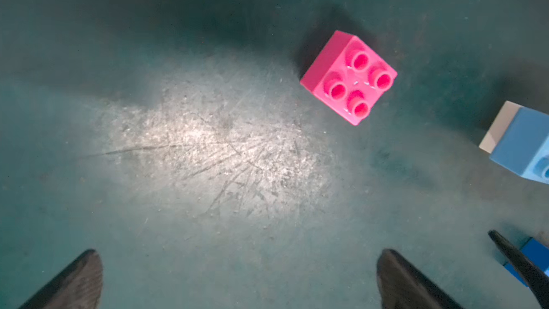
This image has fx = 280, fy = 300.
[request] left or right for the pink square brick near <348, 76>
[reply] right
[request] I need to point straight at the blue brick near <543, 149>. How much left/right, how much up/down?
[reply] right 164 mm; up 5 mm
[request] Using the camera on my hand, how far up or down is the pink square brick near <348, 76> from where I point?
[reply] up 43 mm
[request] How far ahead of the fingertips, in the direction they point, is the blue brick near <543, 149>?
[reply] 64 mm
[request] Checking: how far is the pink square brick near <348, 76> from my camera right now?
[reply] 133 mm
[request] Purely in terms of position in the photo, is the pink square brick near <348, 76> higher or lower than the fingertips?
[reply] higher
